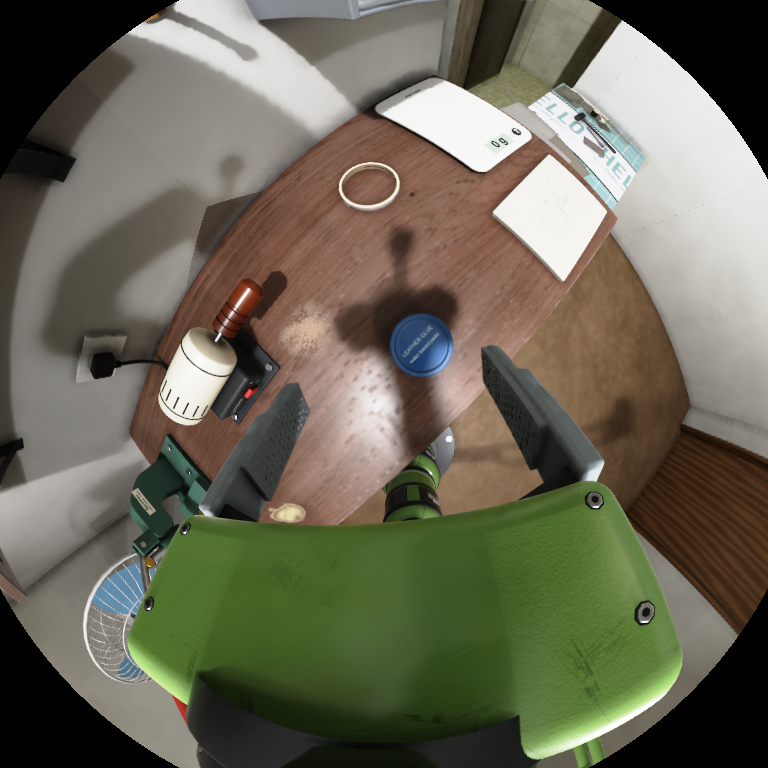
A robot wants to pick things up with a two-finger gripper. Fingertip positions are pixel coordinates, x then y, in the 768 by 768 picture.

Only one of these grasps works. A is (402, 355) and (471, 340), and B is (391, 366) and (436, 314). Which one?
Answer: B

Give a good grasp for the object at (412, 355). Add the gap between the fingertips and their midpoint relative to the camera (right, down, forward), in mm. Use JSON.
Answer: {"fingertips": [[419, 380], [420, 308]], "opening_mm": 90, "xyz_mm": [45, -48, 318]}

